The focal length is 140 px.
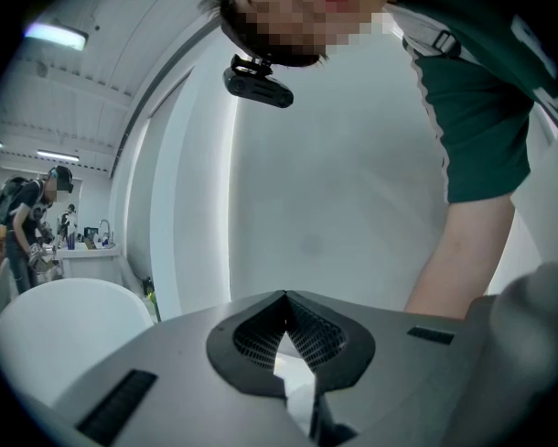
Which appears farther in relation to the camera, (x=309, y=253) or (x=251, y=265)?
(x=251, y=265)

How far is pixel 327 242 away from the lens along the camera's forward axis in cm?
30.2

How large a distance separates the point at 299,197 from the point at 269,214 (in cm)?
9.3

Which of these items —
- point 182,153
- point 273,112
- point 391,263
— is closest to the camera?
point 391,263

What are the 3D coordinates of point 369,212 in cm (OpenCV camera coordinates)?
(19.1, -2.5, 26.3)

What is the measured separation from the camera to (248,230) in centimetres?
39.8

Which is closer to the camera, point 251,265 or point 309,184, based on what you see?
point 309,184

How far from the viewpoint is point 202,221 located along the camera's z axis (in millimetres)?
363

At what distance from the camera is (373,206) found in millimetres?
258

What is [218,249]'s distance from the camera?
404 millimetres

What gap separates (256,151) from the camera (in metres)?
0.395

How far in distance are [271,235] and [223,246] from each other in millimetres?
171

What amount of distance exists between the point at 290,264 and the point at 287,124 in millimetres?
393

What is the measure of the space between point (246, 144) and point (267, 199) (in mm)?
213

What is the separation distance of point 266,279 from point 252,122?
0.509m

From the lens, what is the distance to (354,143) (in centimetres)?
27.5

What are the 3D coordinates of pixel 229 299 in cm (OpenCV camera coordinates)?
(-16.8, 25.6, 41.6)

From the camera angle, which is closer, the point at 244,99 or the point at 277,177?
the point at 277,177

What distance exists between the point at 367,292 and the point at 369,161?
11.54 inches

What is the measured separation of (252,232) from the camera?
39.1 centimetres

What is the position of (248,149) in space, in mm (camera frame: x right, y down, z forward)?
(-99, -236, 409)

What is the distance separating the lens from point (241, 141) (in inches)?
16.72

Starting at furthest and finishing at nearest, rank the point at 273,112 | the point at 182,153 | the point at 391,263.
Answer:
the point at 273,112 > the point at 182,153 > the point at 391,263
